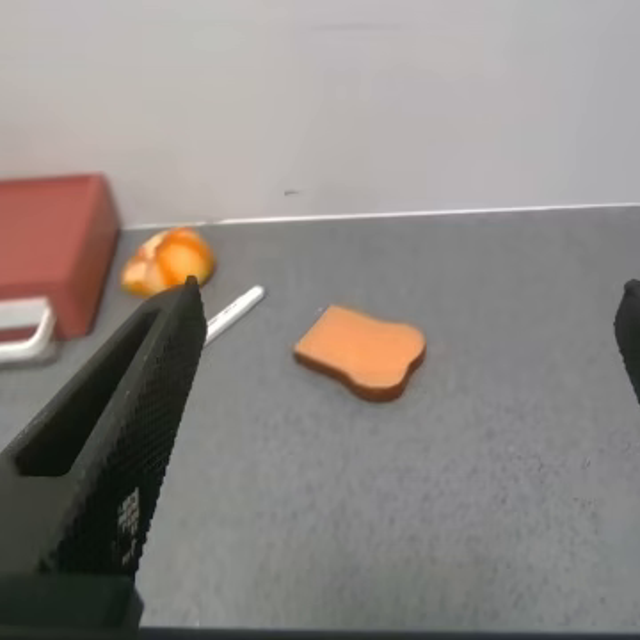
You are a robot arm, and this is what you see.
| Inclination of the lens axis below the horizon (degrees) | 43 degrees |
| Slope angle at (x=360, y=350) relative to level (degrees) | 1 degree |
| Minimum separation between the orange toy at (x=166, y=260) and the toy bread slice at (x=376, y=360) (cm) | 15 cm |
